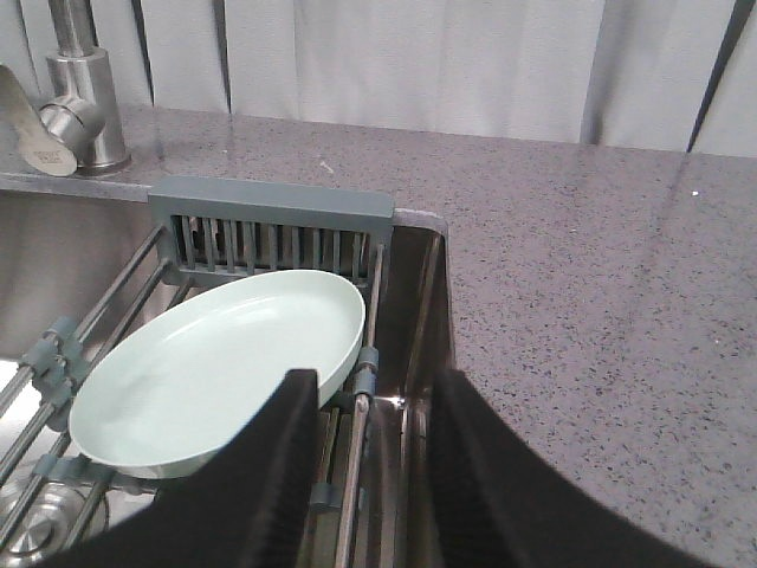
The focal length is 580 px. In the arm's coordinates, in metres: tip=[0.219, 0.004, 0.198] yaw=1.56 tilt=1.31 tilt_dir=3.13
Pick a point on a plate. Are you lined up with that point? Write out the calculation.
Plate: at (226, 361)
Going straight down, the gripper lands: below the picture
Gap right in the picture ≈ -0.089 m
Gap up in the picture ≈ 0.198 m
Picture right, in the arm's axes = (cos(yaw), sin(yaw)) = (cos(1.56), sin(1.56)) = (0.011, 1.000)
Picture up, in the arm's axes = (-sin(yaw), cos(yaw)) = (-1.000, 0.011)
Move = gap right × picture right + gap up × picture up = -0.089 × (0.011, 1.000) + 0.198 × (-1.000, 0.011) = (-0.199, -0.087) m
New position = tip + move = (0.219, 0.004) + (-0.199, -0.087) = (0.020, -0.083) m
Length of the move = √((-0.199)² + (-0.087)²) = 0.217 m
Lined up (within 0.02 m)? 0.217 ≥ 0.02, so no
